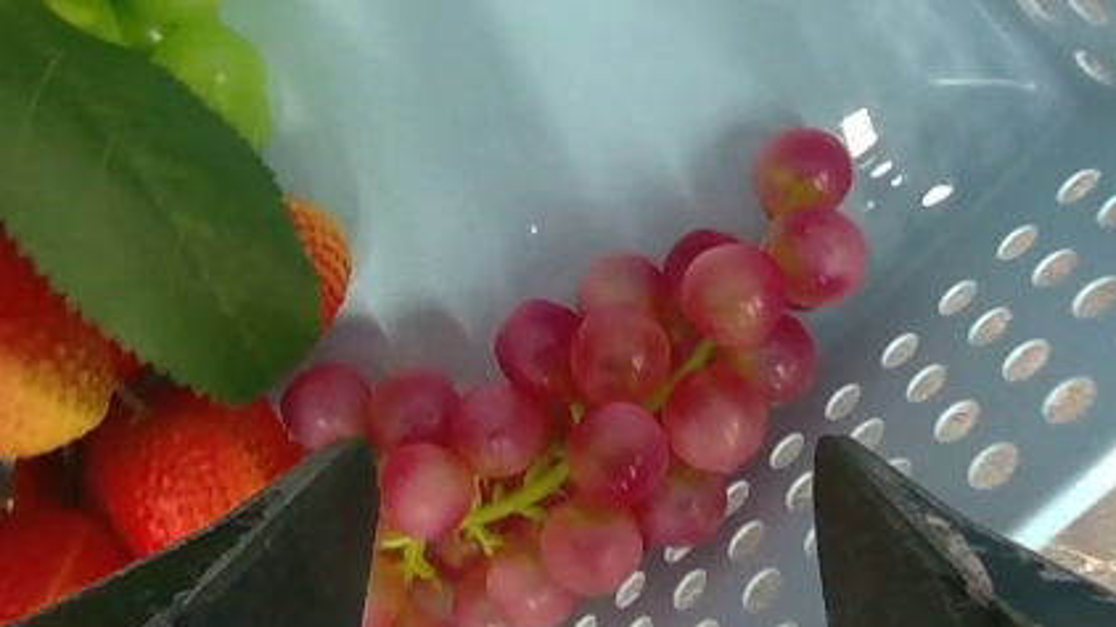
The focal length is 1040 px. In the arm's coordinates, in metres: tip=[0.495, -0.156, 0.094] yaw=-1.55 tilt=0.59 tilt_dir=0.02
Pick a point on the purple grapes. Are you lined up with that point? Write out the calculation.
Purple grapes: pixel (643, 384)
Spot straight below the gripper: (591, 374)
Gap right in the image: about 0.009 m
Gap up in the image: about -0.001 m
Image right, in the arm's axes = (cos(yaw), sin(yaw)) = (cos(-1.55), sin(-1.55)) = (0.021, -1.000)
Image up, in the arm's axes = (-sin(yaw), cos(yaw)) = (1.000, 0.021)
Move = gap right * image right + gap up * image up = 0.009 * (0.021, -1.000) + (-0.001) * (1.000, 0.021) = (-0.001, -0.009) m
Target = tip + move = (0.495, -0.156) + (-0.001, -0.009) = (0.494, -0.165) m
Distance to move = sqrt((-0.001)^2 + (-0.009)^2) = 0.009 m
Lined up (within 0.02 m)? 0.009 < 0.02, so yes
